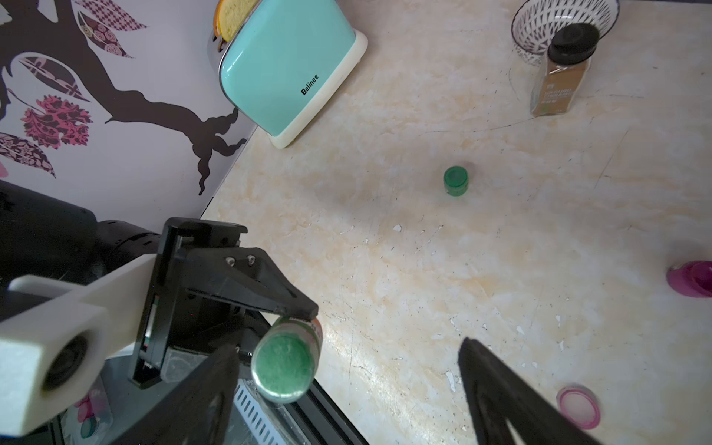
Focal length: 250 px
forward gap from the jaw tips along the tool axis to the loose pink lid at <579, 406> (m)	0.09
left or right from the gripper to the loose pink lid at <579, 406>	right
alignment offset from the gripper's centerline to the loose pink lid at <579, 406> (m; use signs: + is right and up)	0.25, -0.21
